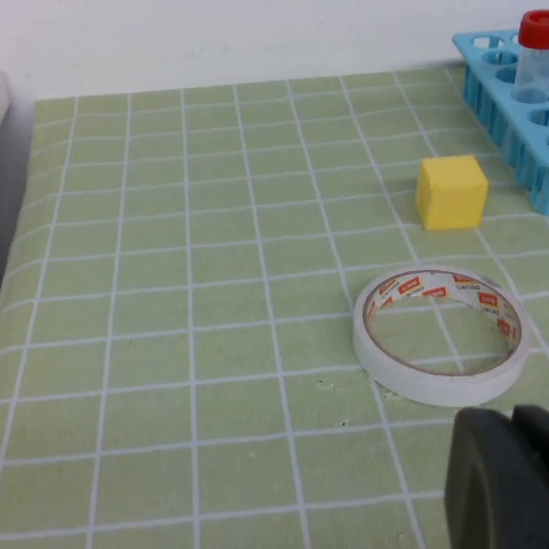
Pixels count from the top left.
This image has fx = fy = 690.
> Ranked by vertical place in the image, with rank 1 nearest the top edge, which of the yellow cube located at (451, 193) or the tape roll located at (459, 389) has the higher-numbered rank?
the tape roll
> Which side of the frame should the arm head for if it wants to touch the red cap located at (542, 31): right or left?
right
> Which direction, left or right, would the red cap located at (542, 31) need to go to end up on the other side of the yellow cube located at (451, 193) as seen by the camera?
left
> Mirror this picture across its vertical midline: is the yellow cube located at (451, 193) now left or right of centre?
left
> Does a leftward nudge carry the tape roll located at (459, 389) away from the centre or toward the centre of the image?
toward the centre
